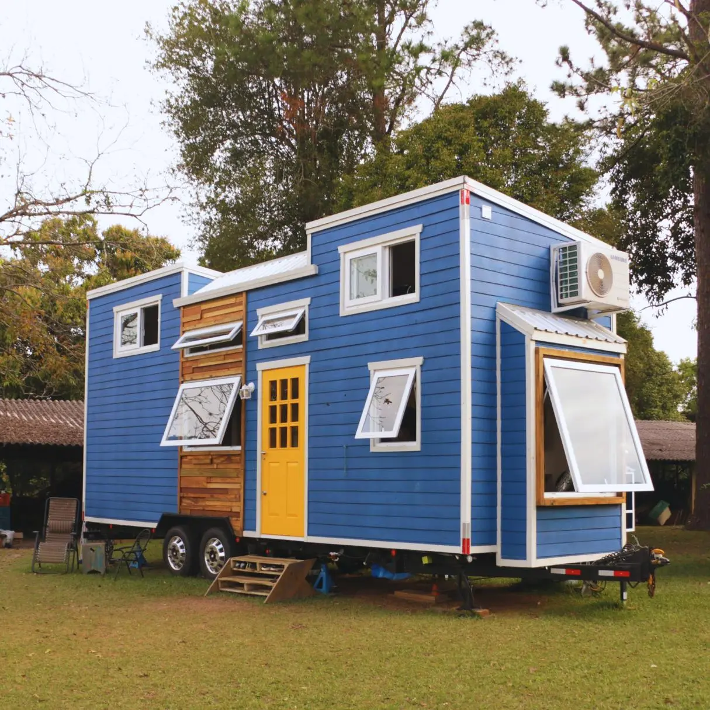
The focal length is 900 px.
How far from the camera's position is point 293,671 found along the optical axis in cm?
649

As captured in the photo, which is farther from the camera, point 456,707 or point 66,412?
point 66,412

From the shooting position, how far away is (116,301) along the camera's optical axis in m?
14.2

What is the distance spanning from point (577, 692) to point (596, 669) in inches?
25.5

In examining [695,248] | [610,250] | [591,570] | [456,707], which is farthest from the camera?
[695,248]

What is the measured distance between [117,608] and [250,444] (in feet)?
8.42

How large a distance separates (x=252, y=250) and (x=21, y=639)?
55.8 ft

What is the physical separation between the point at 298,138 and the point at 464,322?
16381mm

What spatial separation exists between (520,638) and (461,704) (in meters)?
2.04

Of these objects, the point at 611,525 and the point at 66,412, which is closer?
the point at 611,525

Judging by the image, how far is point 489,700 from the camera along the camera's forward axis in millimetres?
5684

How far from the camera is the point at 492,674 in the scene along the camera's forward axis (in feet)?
20.7

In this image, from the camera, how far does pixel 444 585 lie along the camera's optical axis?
399 inches

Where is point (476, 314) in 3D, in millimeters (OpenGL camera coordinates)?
(1194, 396, -8797)

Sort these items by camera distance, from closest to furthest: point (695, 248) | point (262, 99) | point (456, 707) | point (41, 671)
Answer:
point (456, 707) < point (41, 671) < point (695, 248) < point (262, 99)

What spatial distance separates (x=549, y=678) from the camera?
6.18 meters

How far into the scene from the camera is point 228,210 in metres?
24.2

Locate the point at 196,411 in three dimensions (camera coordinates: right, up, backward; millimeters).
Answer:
(-2095, -750, -11852)

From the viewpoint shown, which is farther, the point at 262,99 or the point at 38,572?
the point at 262,99

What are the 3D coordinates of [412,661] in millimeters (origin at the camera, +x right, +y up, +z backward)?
(433, -2291, -6703)

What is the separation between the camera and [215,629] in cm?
820

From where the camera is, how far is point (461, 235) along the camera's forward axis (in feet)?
29.0

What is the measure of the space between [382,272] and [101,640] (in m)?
4.66
